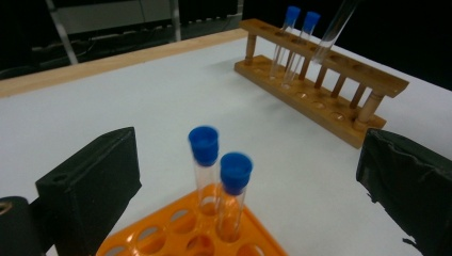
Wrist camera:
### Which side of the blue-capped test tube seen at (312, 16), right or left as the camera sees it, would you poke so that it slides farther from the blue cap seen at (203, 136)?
left

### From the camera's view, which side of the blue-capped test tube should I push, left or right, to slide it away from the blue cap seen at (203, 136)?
left

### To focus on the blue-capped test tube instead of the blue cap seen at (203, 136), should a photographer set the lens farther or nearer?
farther

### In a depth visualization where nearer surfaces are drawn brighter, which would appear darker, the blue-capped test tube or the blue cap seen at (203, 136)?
the blue-capped test tube

